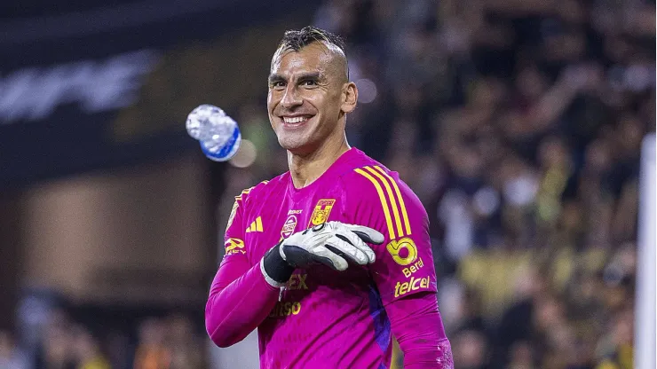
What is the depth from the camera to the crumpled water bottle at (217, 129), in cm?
852.3
